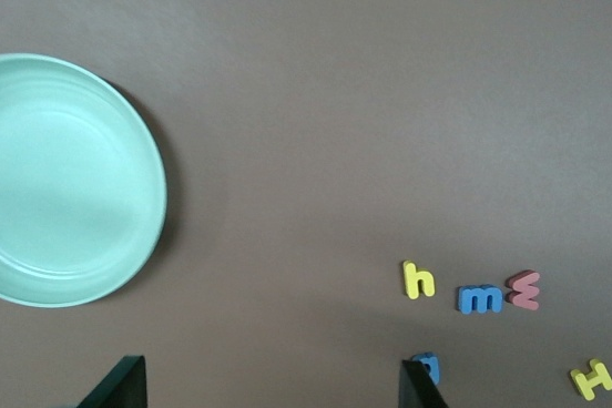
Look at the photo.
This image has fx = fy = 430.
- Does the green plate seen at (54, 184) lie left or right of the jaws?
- Should be left.
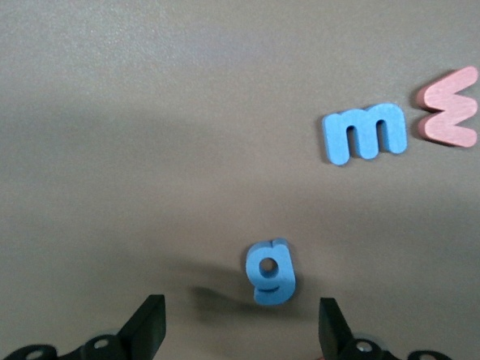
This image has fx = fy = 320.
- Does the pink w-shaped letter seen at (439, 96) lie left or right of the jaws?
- Should be right.
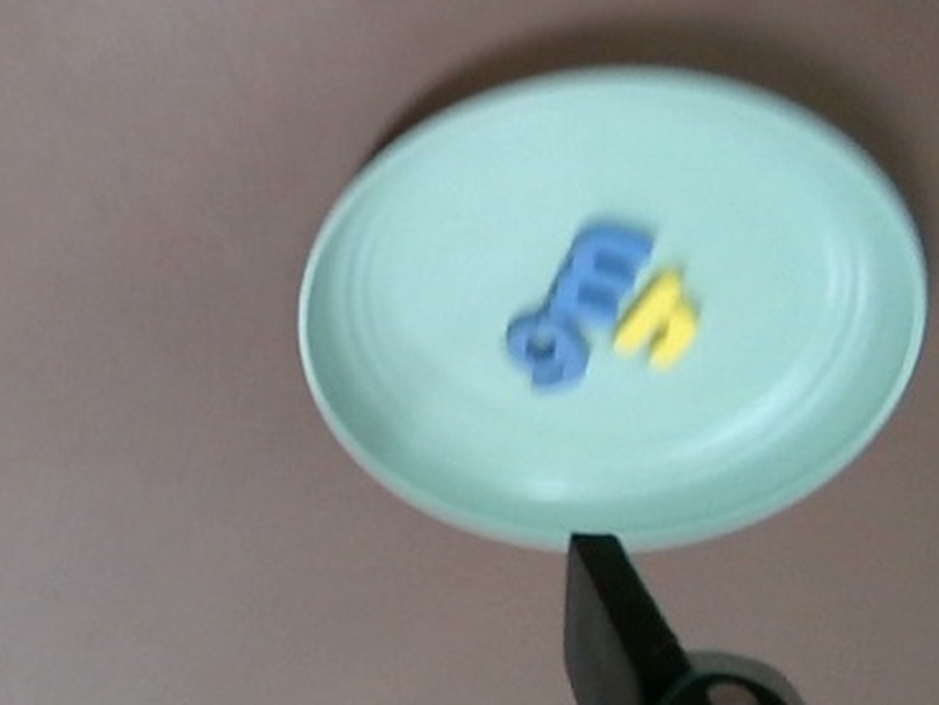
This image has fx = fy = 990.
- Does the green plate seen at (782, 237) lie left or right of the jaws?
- Should be right.
